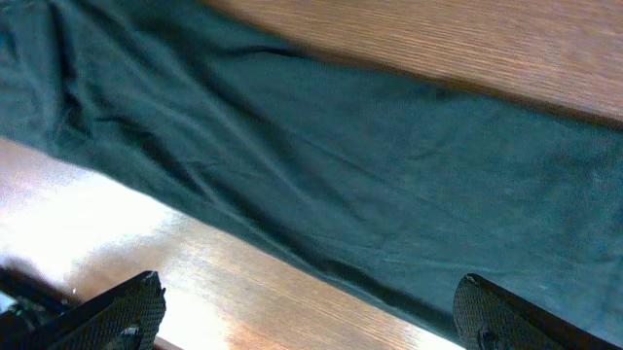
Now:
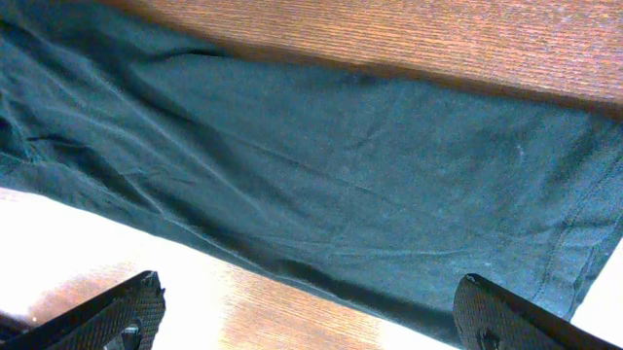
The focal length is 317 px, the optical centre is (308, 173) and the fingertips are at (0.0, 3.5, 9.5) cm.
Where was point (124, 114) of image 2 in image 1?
[192, 104]
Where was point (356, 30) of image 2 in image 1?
[435, 44]
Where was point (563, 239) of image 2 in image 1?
out of view
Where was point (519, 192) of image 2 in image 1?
[588, 218]
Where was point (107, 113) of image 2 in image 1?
[176, 101]
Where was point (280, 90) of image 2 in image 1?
[353, 96]
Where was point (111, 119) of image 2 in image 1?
[179, 107]
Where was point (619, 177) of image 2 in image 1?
out of view
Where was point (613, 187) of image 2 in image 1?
out of view
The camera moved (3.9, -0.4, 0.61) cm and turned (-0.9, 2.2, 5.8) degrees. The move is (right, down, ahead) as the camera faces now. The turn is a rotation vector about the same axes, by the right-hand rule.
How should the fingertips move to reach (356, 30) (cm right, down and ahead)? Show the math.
In image 1: (435, 44)
Lens distortion: small
Without the rotation = (435, 44) rotated by (0.9, -2.2, -5.8) degrees = (408, 28)
Disparity in x = 408 - 356 = 52 px
Pixels from centre = 408 - 308 = 100 px
Depth = (focal length * move right - pixels from centre * move ahead) / disparity = (317 * 3.9 - 100 * 0.61) / 52 = (1236.3 - 61) / 52 = 1175.3 / 52 = 22.6 cm
Right of the camera = (x - centre x) * depth / focal length = (356 - 308) * 22.6 / 317 = 3.4 cm
Down from the camera = (y - centre y) * depth / focal length = (30 - 173) * 22.6 / 317 = -10.2 cm
Offset = (right, down, depth) - fingertips = (3.4, -10.2, 22.6) - (0.0, 3.5, 9.5) = (3.4, -13.7, 13.1) cm
Is that point where the fingertips would close? no
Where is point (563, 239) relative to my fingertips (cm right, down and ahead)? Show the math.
In image 1: out of view, so can't triangulate
Estimated depth: about 21.1 cm
Right of the camera: about 17.2 cm
Down from the camera: about 4.4 cm
Offset = (right, down, depth) - fingertips = (17.2, 4.4, 21.1) - (0.0, 3.5, 9.5) = (17.2, 0.9, 11.6) cm
Is that point where the fingertips would close? no
